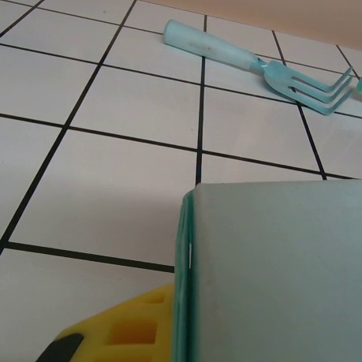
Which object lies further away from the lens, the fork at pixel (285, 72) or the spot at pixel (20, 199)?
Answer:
fork at pixel (285, 72)
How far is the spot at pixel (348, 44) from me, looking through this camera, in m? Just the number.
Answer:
0.483
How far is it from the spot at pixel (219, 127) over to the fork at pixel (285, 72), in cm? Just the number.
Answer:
13.7
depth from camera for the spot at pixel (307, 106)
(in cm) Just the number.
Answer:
30.8
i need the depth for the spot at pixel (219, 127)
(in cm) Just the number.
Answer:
26.1
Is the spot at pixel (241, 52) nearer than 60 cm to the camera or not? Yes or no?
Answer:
yes
